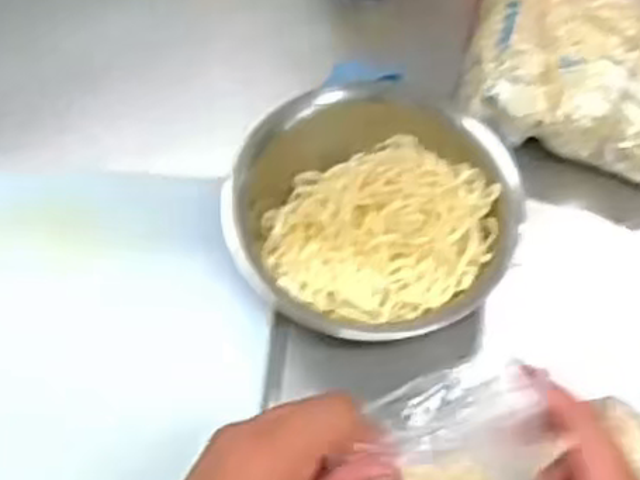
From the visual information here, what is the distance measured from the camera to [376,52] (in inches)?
38.13

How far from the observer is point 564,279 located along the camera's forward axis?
0.822m

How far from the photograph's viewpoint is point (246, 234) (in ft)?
2.359

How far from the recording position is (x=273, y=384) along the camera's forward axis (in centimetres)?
73.1

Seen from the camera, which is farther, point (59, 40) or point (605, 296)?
point (59, 40)

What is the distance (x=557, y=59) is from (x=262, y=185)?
0.264m

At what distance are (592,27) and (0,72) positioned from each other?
518 mm

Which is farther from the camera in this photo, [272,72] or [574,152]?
[272,72]

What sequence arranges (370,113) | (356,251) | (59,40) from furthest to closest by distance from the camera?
(59,40) → (370,113) → (356,251)

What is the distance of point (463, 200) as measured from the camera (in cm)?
71.3

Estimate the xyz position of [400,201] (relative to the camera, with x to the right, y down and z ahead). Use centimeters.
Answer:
(5.8, -2.8, 71.1)

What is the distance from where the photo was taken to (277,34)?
3.047ft

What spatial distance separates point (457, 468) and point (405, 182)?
0.218 m

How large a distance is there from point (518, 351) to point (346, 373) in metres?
0.155

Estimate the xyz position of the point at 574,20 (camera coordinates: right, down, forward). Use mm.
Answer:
(214, -185, 817)

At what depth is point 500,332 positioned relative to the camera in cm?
81.4

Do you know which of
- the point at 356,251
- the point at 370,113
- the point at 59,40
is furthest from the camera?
the point at 59,40

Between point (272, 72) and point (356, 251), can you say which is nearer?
point (356, 251)

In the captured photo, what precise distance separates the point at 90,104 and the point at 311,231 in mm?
281

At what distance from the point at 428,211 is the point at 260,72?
0.281 metres

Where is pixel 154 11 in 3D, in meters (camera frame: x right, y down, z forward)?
(-0.160, -0.219, 0.928)

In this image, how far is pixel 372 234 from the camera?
0.703m

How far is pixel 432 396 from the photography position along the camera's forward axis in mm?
538
